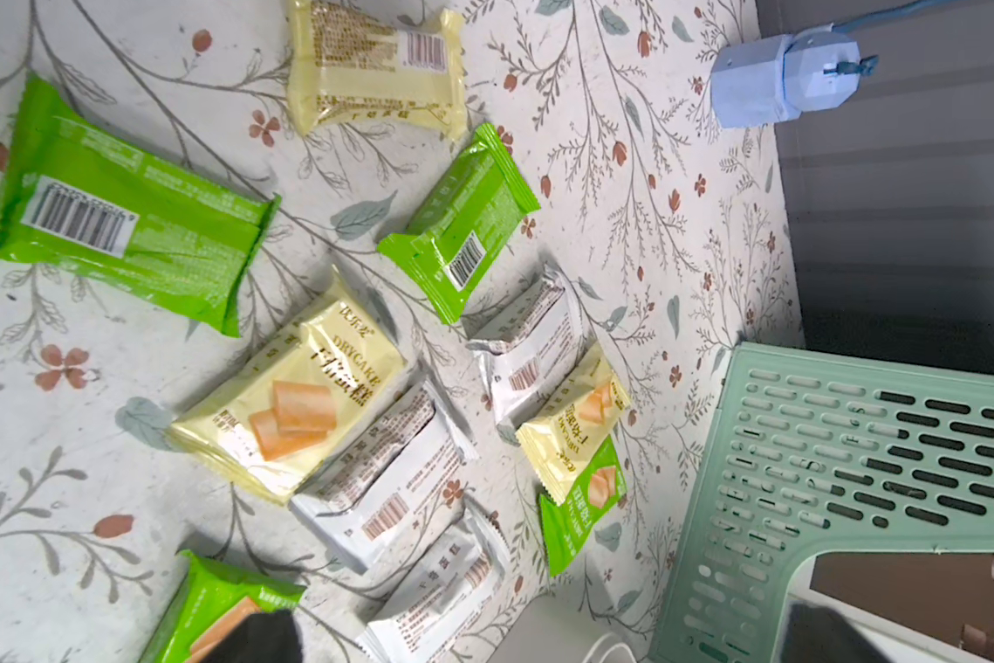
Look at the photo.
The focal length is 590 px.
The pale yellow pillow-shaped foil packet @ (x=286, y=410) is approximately 4.7 centimeters in width.
